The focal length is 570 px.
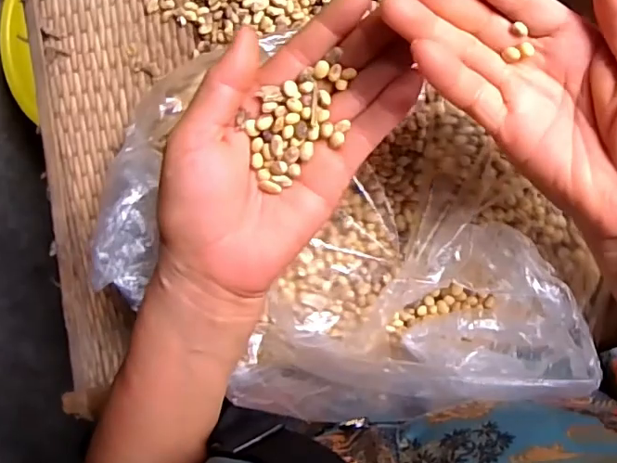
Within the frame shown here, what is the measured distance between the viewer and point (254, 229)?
26.7 centimetres

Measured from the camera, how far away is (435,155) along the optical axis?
12.76 inches

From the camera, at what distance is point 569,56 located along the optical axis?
0.224 meters

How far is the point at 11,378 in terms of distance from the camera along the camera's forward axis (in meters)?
0.972

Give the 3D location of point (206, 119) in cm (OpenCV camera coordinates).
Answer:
(-4.7, -4.9, 25.1)

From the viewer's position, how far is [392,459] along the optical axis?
22.9 cm

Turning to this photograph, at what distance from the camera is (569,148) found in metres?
0.230

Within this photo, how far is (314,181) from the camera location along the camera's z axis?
0.265 m

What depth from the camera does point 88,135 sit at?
0.385 metres

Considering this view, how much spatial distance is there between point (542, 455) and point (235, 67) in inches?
8.28

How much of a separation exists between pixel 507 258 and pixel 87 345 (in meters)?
0.313

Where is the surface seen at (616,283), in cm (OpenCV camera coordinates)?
(15.5, 2.8, 25.9)

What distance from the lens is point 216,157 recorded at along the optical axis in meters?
0.255

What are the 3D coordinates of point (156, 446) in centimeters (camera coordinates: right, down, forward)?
(-8.6, 11.5, 28.8)
